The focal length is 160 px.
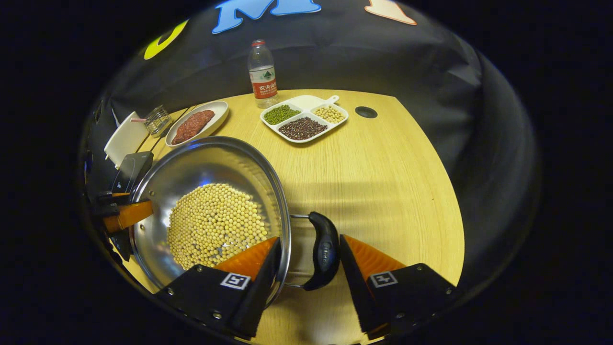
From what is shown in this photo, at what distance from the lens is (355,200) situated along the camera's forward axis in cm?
18.9

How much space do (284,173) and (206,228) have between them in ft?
0.492

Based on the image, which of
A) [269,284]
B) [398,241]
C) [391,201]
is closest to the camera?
[269,284]

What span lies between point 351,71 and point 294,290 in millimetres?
553

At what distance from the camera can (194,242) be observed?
155 millimetres

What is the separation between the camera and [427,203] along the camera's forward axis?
0.571 ft

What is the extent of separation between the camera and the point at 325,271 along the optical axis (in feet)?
0.327

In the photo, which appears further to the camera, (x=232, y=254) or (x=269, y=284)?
(x=232, y=254)

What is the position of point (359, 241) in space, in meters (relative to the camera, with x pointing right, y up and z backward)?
(0.047, -0.068, -0.122)

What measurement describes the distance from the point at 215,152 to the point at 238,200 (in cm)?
8.4

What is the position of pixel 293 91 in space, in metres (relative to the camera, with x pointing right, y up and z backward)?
(-0.042, 0.295, -0.404)

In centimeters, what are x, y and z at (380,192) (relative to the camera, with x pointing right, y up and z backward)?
(10.0, -2.6, -19.3)

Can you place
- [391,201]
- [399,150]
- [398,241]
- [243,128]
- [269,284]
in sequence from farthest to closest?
[243,128], [399,150], [391,201], [398,241], [269,284]

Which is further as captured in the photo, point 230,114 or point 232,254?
point 230,114

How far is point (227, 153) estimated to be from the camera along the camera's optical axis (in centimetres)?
18.1

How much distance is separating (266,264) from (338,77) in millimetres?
502

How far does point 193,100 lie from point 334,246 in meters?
0.693

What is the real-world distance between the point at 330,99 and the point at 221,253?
1.302 ft

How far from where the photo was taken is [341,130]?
10.80 inches

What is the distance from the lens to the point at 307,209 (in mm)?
186

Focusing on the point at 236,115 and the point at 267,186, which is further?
the point at 236,115

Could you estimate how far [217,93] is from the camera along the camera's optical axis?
403 mm

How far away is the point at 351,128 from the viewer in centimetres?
27.8
